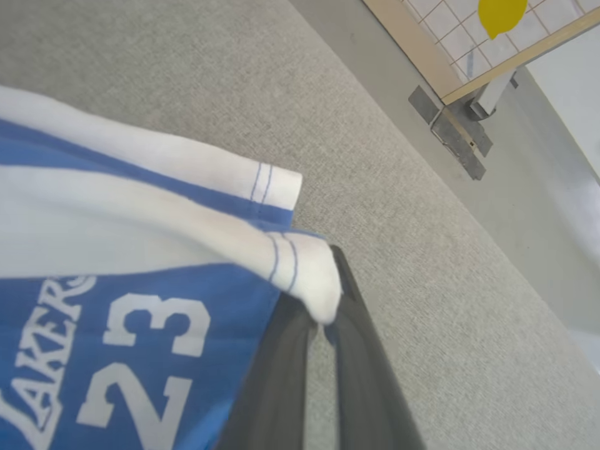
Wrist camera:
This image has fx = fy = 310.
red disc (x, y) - red disc not found
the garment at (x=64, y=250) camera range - 9.8 cm
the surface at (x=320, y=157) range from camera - 15.1 cm
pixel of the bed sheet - not visible
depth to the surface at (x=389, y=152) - 17.6 cm
